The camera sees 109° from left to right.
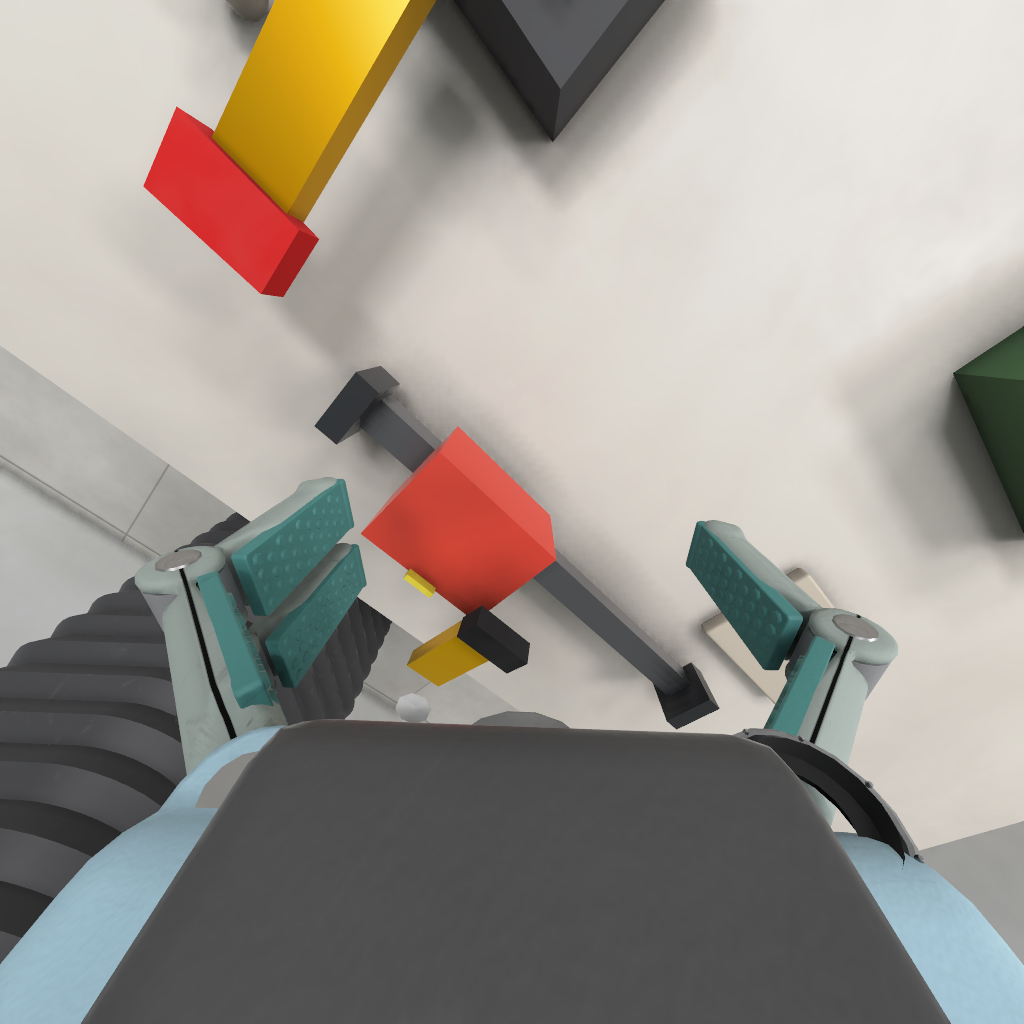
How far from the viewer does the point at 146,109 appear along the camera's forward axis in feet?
0.664

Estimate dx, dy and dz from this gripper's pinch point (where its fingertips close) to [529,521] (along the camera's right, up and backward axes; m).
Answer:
(0.007, 0.004, -0.089)

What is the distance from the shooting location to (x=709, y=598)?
340mm

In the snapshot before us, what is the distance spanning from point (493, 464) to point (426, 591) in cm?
9.1

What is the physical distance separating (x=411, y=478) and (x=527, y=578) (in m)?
0.091

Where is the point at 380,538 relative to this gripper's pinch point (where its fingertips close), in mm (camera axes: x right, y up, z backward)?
(-79, -6, -78)

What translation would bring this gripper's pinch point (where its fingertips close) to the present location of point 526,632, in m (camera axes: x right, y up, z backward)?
(0.011, -0.112, -0.233)

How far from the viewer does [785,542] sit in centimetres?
31.1

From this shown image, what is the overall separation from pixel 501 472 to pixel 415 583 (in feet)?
0.293

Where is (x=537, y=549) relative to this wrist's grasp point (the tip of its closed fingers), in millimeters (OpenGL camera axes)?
(11, -12, -78)

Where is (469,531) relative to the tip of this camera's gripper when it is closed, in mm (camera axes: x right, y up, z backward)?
(-28, -2, -74)

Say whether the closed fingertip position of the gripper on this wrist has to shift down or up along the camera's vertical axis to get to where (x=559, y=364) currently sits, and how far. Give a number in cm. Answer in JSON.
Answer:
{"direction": "up", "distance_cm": 11.2}

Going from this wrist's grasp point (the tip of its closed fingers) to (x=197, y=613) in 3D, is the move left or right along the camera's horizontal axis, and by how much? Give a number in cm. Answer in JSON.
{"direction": "left", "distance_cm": 6.0}

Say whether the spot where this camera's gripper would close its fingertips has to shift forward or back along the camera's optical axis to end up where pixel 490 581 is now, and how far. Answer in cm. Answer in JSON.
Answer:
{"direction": "forward", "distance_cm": 8.9}

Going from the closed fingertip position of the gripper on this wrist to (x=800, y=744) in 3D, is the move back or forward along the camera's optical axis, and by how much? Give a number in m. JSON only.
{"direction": "back", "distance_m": 0.090}

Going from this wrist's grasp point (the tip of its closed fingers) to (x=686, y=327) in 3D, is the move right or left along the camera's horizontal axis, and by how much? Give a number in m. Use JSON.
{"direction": "right", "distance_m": 0.112}

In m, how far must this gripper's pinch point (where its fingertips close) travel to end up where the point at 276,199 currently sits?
0.187

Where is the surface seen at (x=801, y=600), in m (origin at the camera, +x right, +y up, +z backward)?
(0.070, -0.022, -0.089)

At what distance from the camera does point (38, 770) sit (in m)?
0.309

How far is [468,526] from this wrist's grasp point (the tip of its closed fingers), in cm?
7.8
